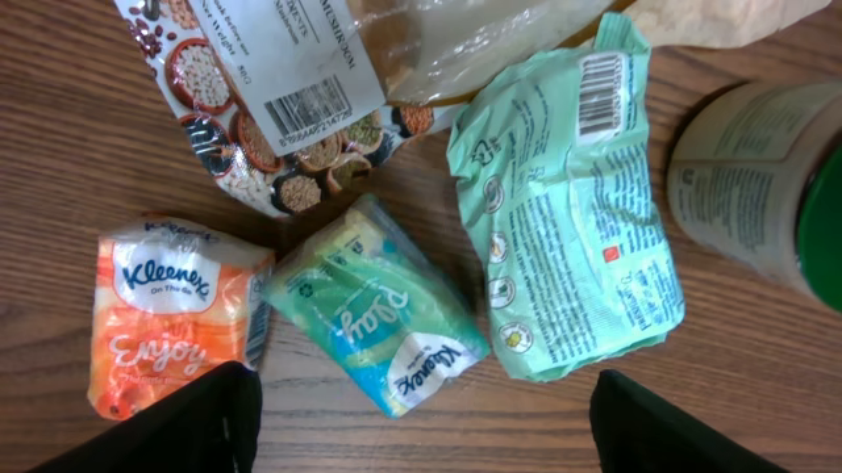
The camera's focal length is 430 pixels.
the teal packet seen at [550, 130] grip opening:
6.6 centimeters
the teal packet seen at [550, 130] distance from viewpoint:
13.8 centimeters
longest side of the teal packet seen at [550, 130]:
11.1 centimeters
